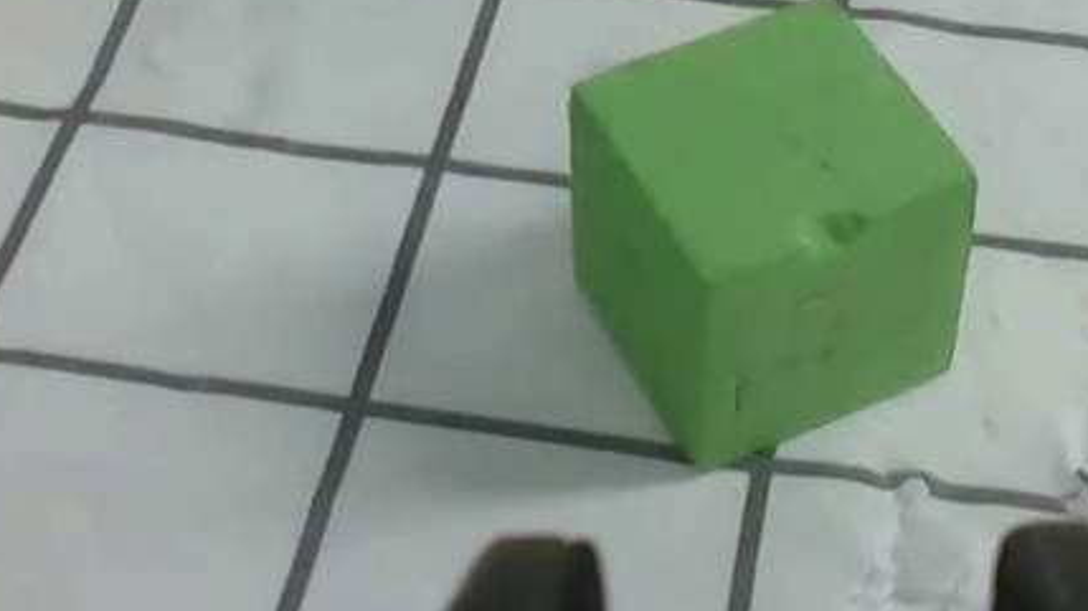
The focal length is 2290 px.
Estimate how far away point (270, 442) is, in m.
0.27
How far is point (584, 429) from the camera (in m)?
0.27
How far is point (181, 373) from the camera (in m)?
0.28
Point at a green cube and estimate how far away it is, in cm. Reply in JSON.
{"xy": [772, 176], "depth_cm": 25.1}
